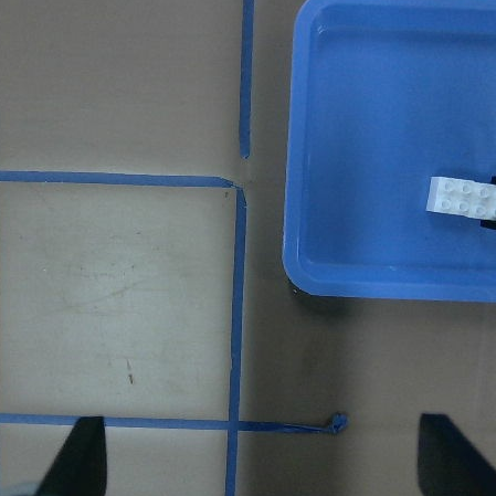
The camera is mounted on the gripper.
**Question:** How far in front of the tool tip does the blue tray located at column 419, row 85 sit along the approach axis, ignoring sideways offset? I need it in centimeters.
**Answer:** 32.5

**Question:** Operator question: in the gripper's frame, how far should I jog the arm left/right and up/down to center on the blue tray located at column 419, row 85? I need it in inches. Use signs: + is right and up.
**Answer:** 6.5, 6.4

